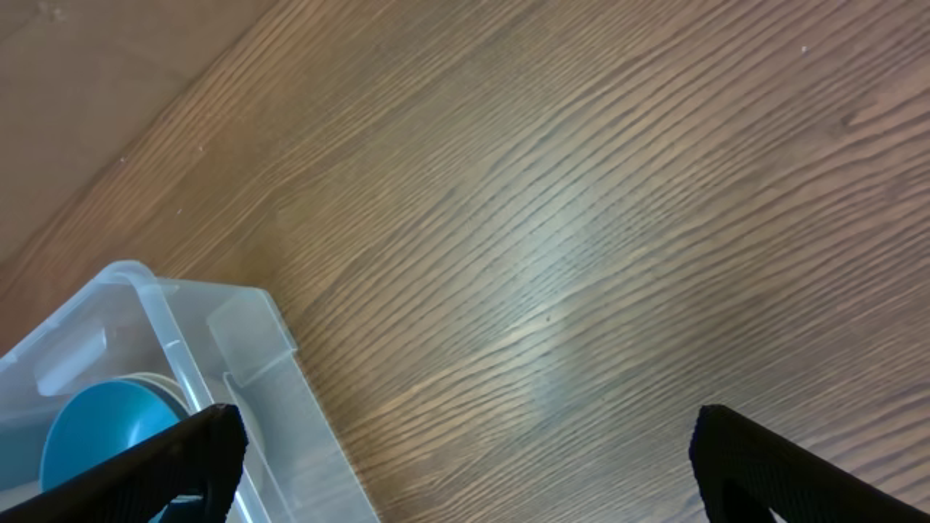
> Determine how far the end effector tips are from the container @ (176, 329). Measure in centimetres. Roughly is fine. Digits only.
28
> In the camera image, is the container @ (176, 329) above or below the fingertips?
above
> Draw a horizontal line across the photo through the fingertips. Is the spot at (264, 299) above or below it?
above
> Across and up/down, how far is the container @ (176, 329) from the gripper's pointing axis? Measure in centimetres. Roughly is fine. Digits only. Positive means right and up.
-19, -10
